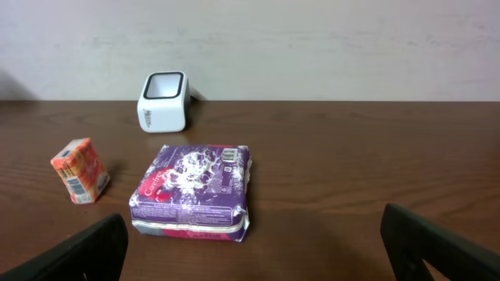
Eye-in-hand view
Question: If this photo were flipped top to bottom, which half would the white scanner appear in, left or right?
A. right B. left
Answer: B

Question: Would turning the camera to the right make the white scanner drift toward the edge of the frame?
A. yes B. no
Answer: A

